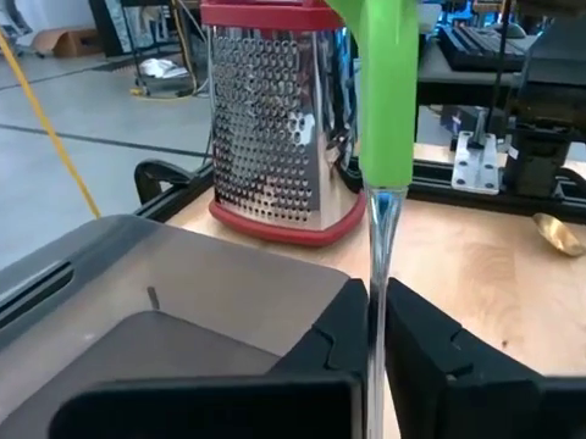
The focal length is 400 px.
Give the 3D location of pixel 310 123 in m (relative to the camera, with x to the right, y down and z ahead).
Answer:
(0.015, -0.078, 0.324)

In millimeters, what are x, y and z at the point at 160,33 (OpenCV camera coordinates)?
(-1461, -2074, 4573)

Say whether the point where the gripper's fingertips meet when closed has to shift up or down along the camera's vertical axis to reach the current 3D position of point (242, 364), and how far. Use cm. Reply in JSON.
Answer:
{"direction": "down", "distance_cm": 7.5}

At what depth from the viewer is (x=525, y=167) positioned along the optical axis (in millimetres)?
382

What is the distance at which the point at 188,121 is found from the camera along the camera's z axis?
340.0 cm

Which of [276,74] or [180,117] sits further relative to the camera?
[180,117]

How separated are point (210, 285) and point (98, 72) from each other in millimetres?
5650

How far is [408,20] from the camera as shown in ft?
0.24

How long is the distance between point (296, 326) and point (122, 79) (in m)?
5.20

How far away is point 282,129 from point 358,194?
0.364 ft

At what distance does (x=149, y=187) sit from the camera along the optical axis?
0.48m

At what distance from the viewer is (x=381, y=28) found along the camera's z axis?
7.4 cm

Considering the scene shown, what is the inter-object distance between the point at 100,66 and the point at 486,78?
18.253ft

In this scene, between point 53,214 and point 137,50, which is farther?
point 137,50

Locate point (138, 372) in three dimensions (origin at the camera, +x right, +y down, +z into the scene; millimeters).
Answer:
(-99, 99, 265)

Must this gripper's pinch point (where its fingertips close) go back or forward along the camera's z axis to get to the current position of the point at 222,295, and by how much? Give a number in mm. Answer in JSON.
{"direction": "forward", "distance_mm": 160}

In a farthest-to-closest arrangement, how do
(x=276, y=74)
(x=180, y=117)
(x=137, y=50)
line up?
1. (x=137, y=50)
2. (x=180, y=117)
3. (x=276, y=74)

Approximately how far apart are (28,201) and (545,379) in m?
2.71

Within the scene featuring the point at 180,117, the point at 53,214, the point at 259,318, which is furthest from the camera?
the point at 180,117

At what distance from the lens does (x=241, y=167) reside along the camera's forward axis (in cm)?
36.9

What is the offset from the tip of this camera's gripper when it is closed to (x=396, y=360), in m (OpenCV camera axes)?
(0.000, 0.010, -0.026)

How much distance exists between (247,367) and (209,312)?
0.05m

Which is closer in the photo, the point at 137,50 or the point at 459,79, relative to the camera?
the point at 459,79

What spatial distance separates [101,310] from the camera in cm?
29.1

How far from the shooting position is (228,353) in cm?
27.1

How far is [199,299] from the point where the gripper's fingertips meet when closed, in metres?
0.20

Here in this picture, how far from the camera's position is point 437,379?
0.187 feet
